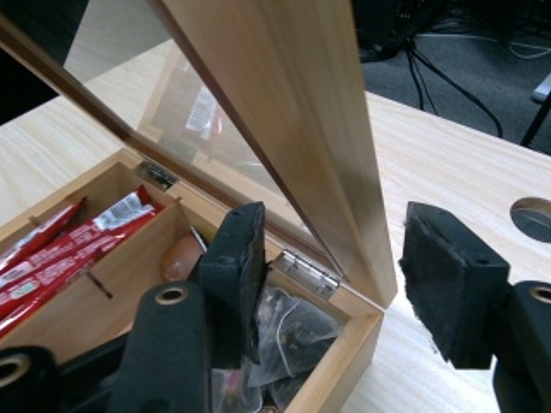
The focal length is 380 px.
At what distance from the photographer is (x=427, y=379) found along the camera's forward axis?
0.758 feet

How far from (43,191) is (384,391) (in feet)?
1.179

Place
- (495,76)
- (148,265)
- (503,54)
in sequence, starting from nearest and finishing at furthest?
(148,265) → (495,76) → (503,54)

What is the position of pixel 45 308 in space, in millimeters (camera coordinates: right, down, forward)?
(-125, 56, 212)

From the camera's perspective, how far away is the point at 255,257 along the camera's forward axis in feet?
0.271

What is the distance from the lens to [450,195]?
1.073ft

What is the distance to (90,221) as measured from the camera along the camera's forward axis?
261 millimetres

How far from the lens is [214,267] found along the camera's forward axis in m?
0.070

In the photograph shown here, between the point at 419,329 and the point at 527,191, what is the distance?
174 millimetres

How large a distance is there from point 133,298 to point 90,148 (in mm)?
230

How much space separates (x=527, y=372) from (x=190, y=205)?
0.215 metres

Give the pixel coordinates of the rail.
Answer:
(317, 129)

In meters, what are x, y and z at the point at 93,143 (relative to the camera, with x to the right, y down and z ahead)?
(-0.200, -0.070, 0.428)

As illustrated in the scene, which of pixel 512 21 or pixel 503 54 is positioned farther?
pixel 503 54

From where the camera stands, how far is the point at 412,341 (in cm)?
24.8

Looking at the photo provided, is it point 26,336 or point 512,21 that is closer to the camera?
point 26,336

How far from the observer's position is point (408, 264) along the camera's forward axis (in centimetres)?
9.7

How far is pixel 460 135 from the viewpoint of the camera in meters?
0.378
